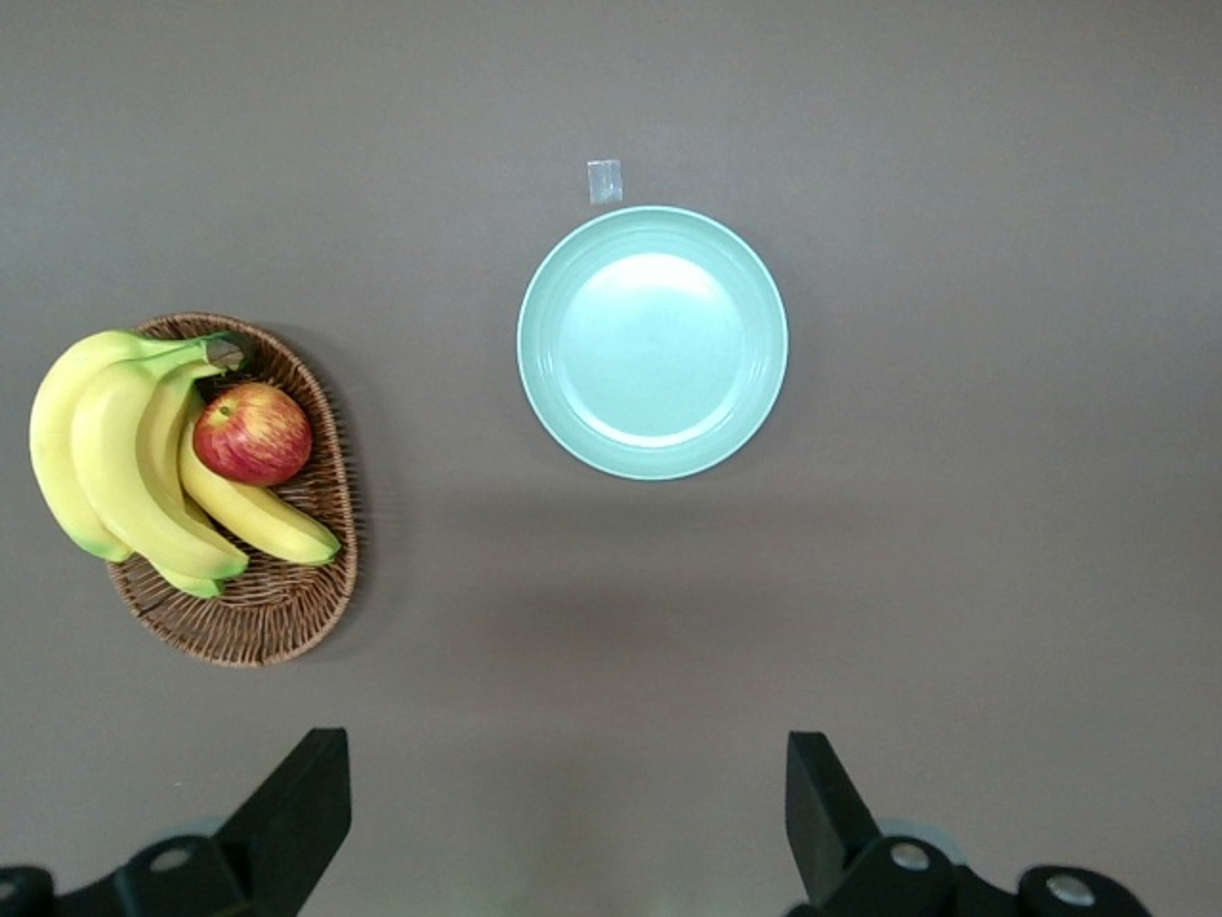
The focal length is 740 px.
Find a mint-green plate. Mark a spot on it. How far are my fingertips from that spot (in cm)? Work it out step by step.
Where the fingertips would meet: pixel (570, 746), depth ≈ 16.4 cm
Mint-green plate: pixel (650, 341), depth ≈ 55.6 cm
Forward = object depth - fingertip depth = 55.6 - 16.4 = 39.2 cm
Right of the fingertips ≈ 3.5 cm
Down from the fingertips ≈ -15.7 cm
Distance = √(forward² + right² + down²) = √(39.2² + 3.5² + (-15.7)²) = 42.4 cm
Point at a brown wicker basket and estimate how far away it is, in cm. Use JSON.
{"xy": [287, 595], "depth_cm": 60.3}
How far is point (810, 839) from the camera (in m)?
0.131
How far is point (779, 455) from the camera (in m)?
0.572
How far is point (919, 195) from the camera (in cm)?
53.3
